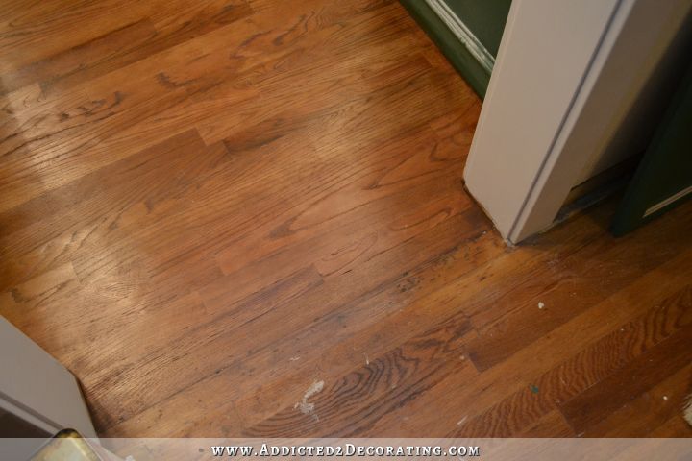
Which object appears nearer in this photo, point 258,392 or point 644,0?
point 644,0

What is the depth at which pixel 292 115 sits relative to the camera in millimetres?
1438

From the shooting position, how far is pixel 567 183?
109 centimetres

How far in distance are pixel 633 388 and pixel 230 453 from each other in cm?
79

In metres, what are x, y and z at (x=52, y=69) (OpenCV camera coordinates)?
(-0.80, -0.44, 1.54)

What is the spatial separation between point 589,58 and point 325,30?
93 cm

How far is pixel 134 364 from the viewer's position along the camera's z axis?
1.16 m

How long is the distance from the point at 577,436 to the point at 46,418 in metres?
0.94

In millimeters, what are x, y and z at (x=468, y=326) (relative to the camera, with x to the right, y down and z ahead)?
(255, 199, 1170)

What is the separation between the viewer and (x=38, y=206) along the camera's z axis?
1.35 m

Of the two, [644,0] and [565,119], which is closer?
[644,0]

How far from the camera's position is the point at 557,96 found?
88 cm

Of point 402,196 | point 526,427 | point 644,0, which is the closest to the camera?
point 644,0

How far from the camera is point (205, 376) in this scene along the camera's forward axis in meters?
1.14

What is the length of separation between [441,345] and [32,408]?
0.74m

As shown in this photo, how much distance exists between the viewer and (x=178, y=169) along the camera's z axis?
1379mm

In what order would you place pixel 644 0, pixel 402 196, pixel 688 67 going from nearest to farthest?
1. pixel 644 0
2. pixel 688 67
3. pixel 402 196

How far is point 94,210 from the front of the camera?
4.38ft

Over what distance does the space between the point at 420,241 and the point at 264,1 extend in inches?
34.4

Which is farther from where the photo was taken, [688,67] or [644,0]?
[688,67]

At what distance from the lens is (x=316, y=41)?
1.54m

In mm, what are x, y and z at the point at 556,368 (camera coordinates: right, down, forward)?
(418, 275, 1121)

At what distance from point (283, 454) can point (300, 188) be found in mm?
592
